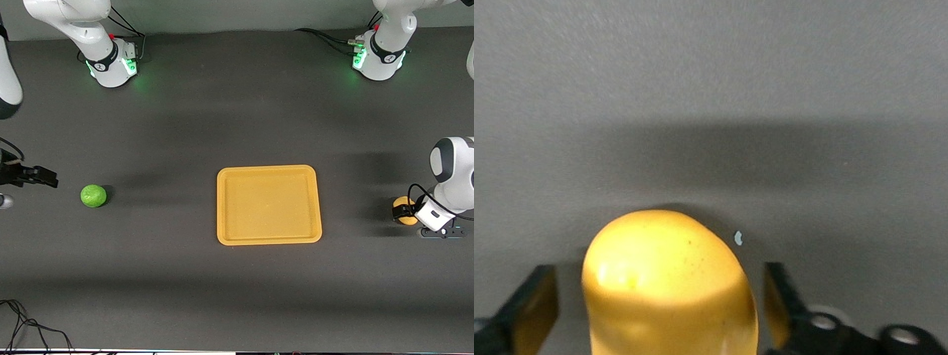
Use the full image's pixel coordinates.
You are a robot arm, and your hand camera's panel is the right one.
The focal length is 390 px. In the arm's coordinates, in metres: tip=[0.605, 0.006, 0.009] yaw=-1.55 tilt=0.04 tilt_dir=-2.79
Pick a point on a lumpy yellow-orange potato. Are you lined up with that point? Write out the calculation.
Lumpy yellow-orange potato: at (668, 297)
Going straight down, the gripper lands at: (661, 292)
Offset right in the picture ≈ 0.005 m
Offset up in the picture ≈ 0.017 m
Picture right, in the arm's axes = (cos(yaw), sin(yaw)) = (cos(-1.55), sin(-1.55)) = (0.021, -1.000)
Picture up, in the arm's axes = (-sin(yaw), cos(yaw)) = (1.000, 0.021)
Move = offset right · picture right + offset up · picture up = 0.005 · (0.021, -1.000) + 0.017 · (1.000, 0.021) = (0.017, -0.005) m
Goal = tip + move = (0.605, 0.006) + (0.017, -0.005) = (0.622, 0.001) m
Length of the move = √(0.017² + (-0.005)²) = 0.018 m
Lined up (within 0.02 m)? 0.018 < 0.02, so yes
